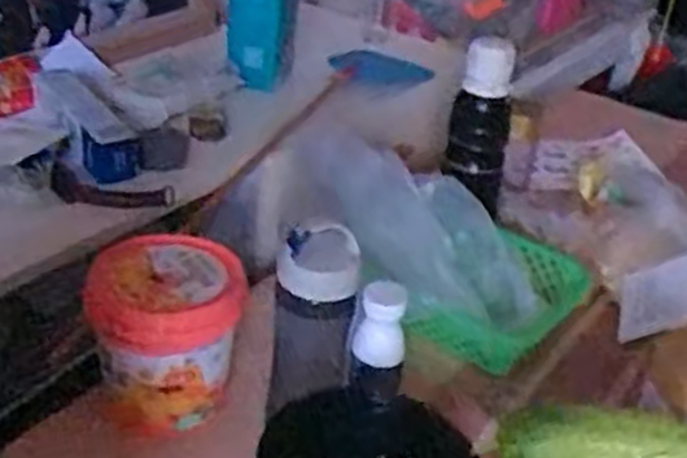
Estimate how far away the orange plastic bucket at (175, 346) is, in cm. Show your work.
Edge pixels: (165, 234), (165, 432)
True span: about 18.0 cm
Span in pixels = 432 - 234 = 198 px
Focal length: about 910 px
Distance from the camera = focal length * true span / span in pixels = 910 * 18.0 / 198 = 82.7 cm
